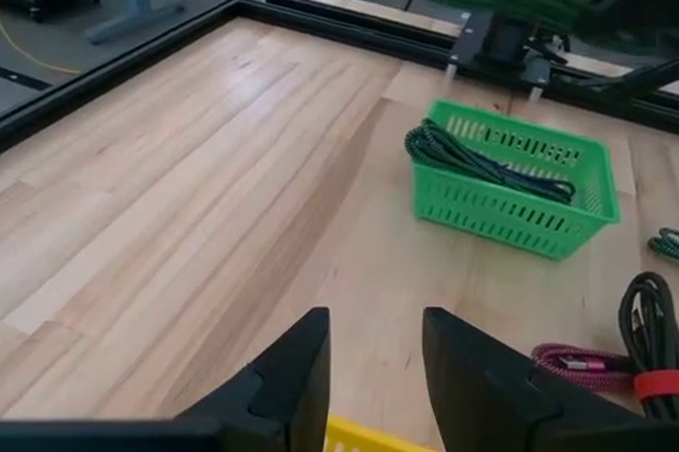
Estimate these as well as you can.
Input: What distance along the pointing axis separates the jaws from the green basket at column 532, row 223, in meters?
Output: 0.236 meters
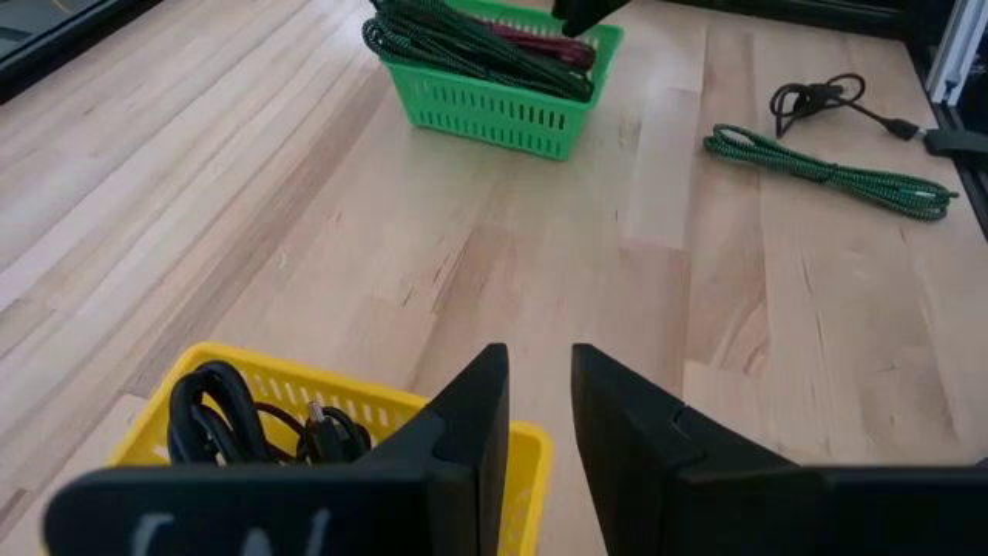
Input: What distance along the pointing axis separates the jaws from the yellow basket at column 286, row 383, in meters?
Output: 0.080 meters
